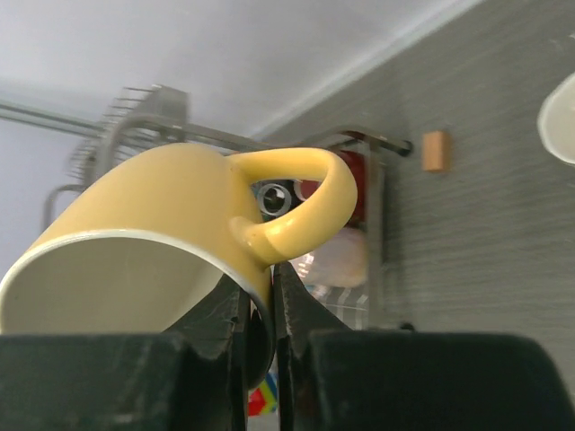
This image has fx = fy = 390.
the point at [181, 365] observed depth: 3 centimetres
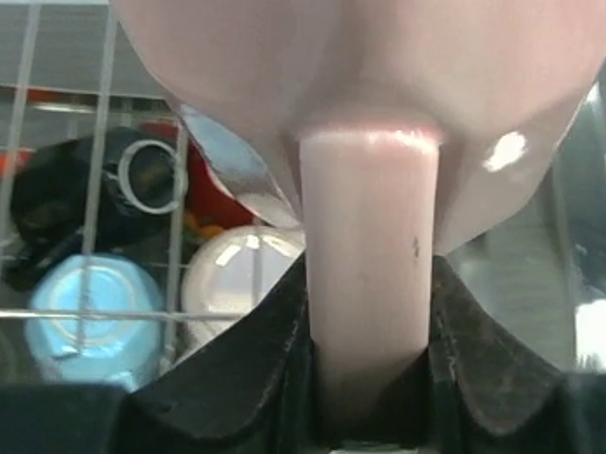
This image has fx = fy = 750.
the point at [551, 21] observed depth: 9 centimetres
